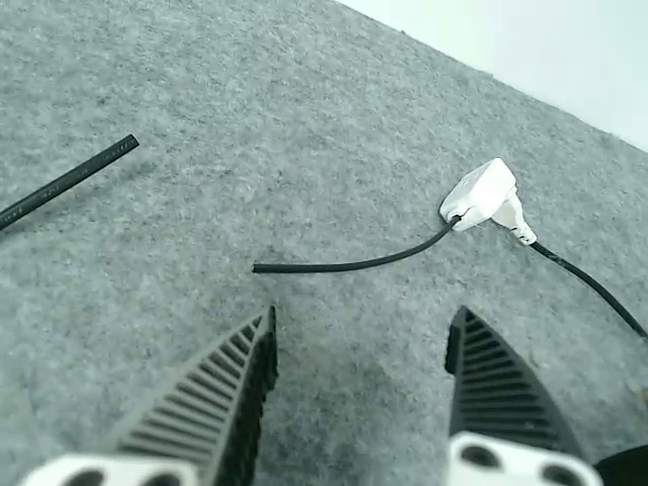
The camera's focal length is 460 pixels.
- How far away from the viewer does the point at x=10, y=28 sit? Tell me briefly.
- 21.7 cm from the camera.
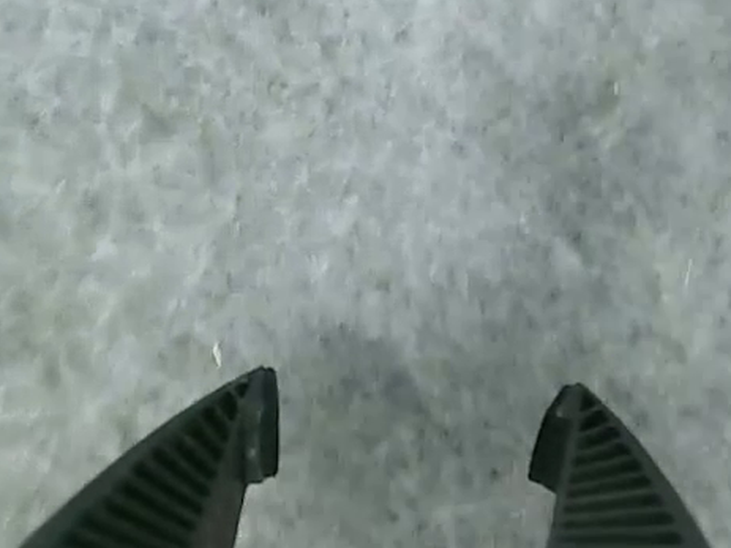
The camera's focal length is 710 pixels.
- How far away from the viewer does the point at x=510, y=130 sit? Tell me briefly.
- 16.8 cm from the camera.
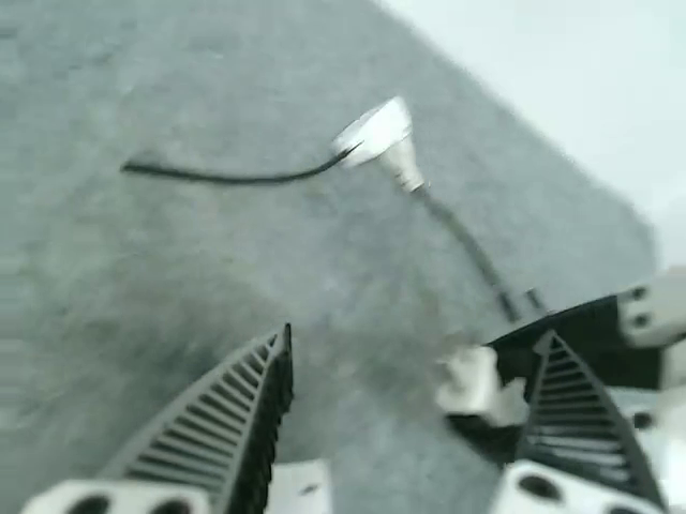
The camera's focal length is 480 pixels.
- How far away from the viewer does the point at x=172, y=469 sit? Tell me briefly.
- 7.9 cm from the camera.
